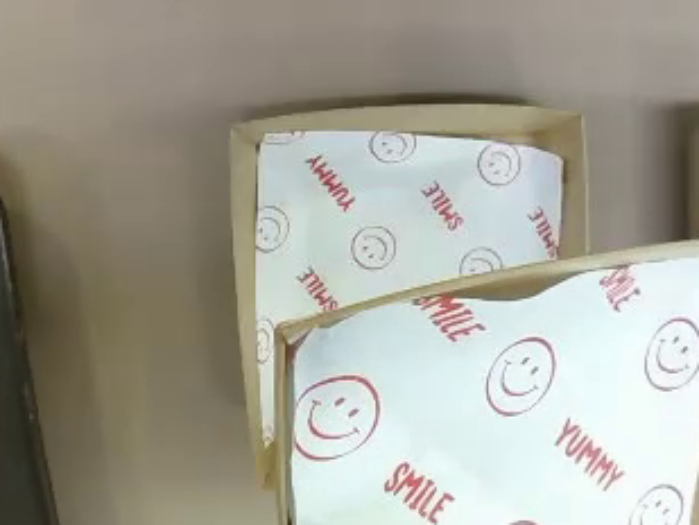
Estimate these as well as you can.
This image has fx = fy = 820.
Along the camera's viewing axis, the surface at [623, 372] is 16 centimeters out.
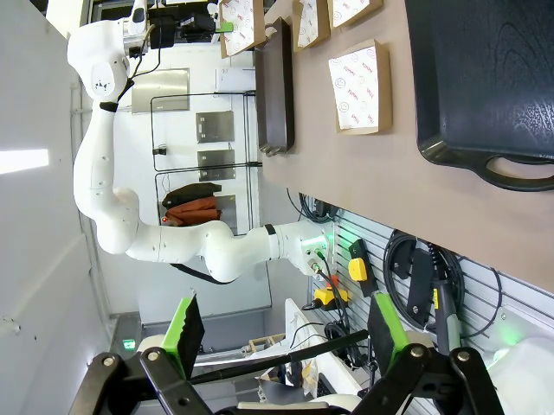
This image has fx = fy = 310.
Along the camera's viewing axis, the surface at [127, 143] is 375 centimeters out.
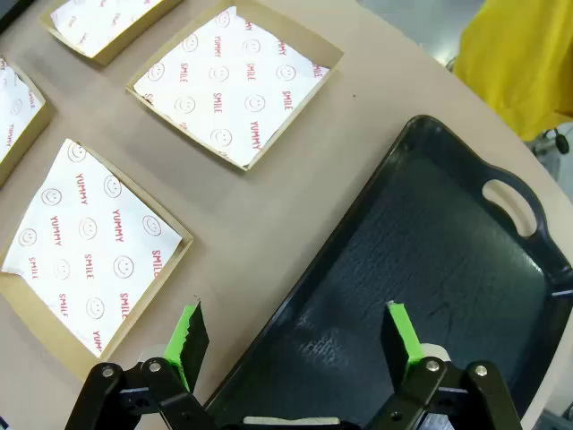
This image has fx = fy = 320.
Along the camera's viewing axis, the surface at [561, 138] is 79 centimeters out.
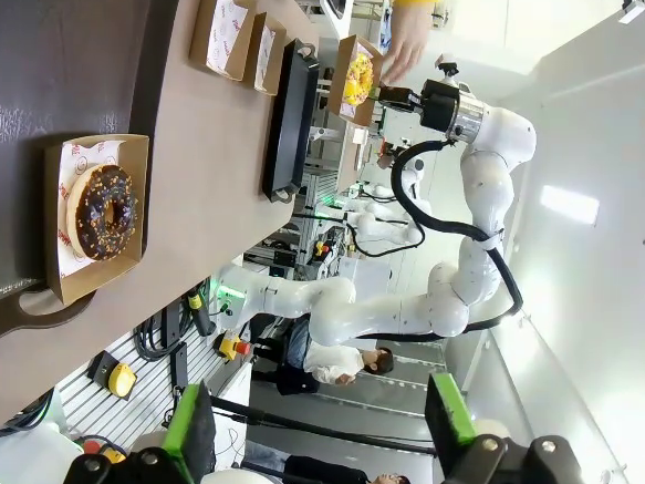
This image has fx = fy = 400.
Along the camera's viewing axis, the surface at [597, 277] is 240 centimeters out.
